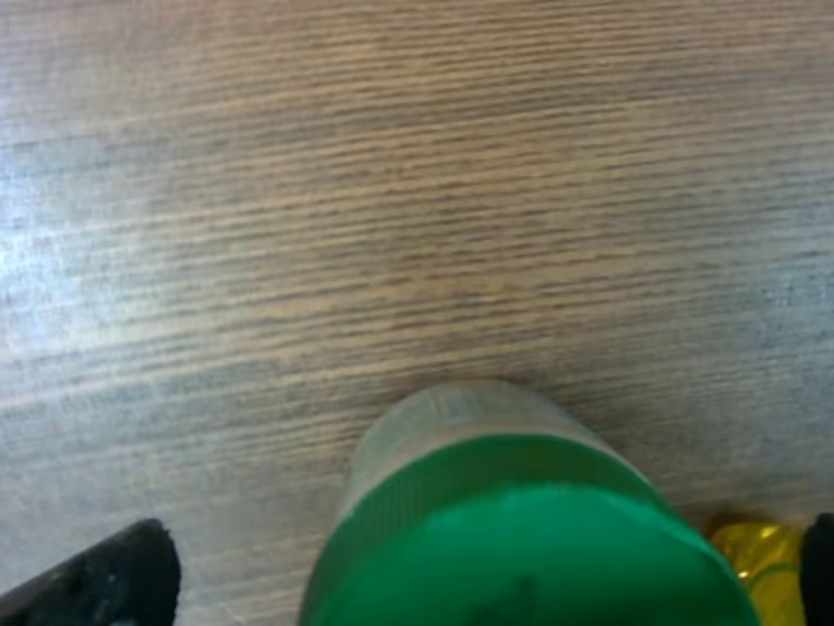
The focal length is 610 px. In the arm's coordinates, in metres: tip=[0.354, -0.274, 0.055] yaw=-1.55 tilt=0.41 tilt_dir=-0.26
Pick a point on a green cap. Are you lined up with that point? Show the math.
Green cap: pixel (527, 561)
Going straight down, the gripper lands at: (485, 554)
Gap right in the image ≈ 0.002 m
Gap up in the image ≈ 0.008 m
Image right, in the arm's axes = (cos(yaw), sin(yaw)) = (cos(-1.55), sin(-1.55)) = (0.021, -1.000)
Image up, in the arm's axes = (-sin(yaw), cos(yaw)) = (1.000, 0.021)
Move = gap right × image right + gap up × image up = 0.002 × (0.021, -1.000) + 0.008 × (1.000, 0.021) = (0.008, -0.002) m
Goal = tip + move = (0.354, -0.274) + (0.008, -0.002) = (0.362, -0.276) m
Length of the move = √(0.008² + (-0.002)²) = 0.008 m
Lined up (within 0.02 m)? 0.008 < 0.02, so yes
